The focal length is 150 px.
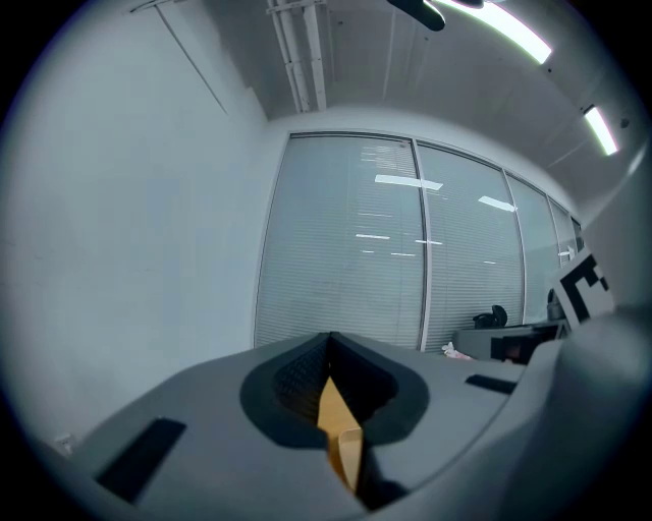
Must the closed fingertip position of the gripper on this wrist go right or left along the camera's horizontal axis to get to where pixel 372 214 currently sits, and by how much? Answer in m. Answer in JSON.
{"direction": "right", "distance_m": 0.273}

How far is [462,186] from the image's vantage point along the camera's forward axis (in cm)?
90.0

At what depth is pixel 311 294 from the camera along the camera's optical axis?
34.49 inches

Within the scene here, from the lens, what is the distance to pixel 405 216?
0.904 metres

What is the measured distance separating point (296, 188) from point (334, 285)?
0.684 metres

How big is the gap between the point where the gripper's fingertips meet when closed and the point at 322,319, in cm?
79.6

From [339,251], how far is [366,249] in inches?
6.21

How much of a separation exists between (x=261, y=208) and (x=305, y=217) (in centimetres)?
30.2

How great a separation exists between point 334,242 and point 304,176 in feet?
1.723

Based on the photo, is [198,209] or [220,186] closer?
[198,209]

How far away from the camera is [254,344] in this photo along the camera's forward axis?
847 millimetres

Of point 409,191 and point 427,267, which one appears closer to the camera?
point 427,267

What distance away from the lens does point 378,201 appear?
926 mm

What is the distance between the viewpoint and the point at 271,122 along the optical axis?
1059mm

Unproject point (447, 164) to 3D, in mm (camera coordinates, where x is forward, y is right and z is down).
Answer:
(933, 974, -782)

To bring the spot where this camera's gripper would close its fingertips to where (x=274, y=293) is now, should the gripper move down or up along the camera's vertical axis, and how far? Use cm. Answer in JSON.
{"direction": "down", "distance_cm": 14.7}

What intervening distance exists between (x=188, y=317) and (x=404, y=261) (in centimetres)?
121.4

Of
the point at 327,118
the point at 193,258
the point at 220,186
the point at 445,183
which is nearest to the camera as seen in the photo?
the point at 193,258

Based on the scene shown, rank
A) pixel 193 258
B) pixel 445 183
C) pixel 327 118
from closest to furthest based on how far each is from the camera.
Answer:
1. pixel 193 258
2. pixel 445 183
3. pixel 327 118

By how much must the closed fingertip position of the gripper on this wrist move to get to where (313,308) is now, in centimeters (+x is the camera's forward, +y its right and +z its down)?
(75.4, -9.0, 22.7)

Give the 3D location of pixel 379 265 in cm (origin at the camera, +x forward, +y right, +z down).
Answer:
(87.4, 30.6, 2.7)

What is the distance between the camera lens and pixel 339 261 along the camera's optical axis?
892 mm

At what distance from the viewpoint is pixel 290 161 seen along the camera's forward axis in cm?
100.9

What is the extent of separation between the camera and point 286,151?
1.028 metres

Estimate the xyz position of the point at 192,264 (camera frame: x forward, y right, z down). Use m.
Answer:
(0.607, -0.660, 0.017)

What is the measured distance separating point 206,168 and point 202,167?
28mm

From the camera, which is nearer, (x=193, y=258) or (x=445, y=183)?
(x=193, y=258)
